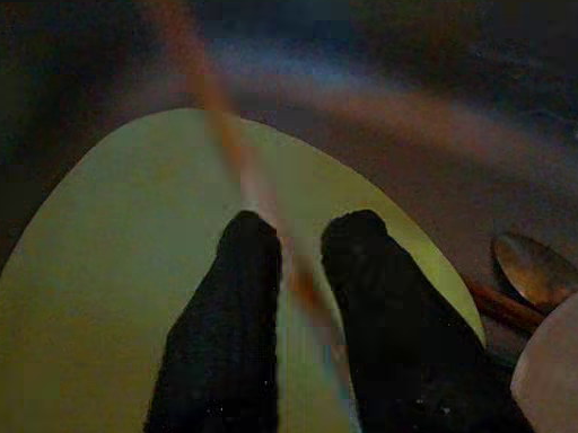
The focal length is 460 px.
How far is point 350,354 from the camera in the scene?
2.84 inches

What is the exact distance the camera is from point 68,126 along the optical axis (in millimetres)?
230

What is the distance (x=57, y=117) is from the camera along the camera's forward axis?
0.731 ft

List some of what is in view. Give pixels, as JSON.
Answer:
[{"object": "flat lime-green plate", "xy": [119, 303]}, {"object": "thin wooden chopstick", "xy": [211, 109]}]

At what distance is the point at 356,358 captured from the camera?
2.76 inches

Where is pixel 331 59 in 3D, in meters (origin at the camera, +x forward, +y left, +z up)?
(0.278, -0.026, 0.098)

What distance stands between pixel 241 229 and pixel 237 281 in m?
0.019

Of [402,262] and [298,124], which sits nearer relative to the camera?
[402,262]

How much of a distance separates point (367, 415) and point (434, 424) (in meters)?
0.010

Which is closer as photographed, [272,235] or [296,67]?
[272,235]

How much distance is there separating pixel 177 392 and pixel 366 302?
32 millimetres

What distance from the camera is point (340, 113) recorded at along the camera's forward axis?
280 mm

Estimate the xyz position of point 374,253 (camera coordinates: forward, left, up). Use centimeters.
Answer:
(8.3, -1.6, -0.7)

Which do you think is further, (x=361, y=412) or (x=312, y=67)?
(x=312, y=67)

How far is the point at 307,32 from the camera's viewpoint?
0.268m

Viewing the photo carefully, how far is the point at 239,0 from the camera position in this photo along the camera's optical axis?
0.255 metres

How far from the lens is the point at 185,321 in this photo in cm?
6.9
